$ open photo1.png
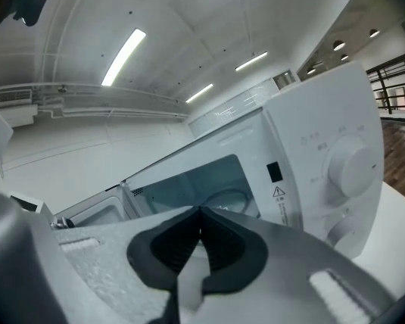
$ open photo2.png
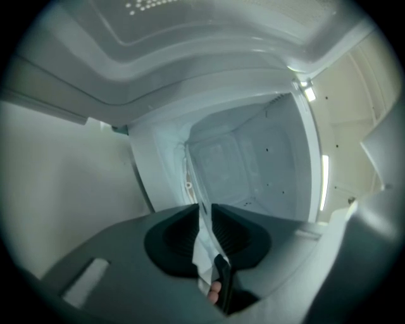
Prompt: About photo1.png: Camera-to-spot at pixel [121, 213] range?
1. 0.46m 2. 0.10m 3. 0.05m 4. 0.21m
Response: 4

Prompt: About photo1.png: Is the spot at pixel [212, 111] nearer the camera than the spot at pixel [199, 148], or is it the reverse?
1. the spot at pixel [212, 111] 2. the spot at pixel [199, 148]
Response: 2

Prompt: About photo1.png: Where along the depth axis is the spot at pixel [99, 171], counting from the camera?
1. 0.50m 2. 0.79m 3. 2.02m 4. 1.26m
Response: 3

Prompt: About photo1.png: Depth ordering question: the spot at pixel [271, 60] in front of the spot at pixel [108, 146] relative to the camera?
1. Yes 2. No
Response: 2

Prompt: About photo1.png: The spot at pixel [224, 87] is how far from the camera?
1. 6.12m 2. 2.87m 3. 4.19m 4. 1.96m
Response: 3

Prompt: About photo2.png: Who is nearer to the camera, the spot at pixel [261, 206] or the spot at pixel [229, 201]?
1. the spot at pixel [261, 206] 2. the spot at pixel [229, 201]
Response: 1

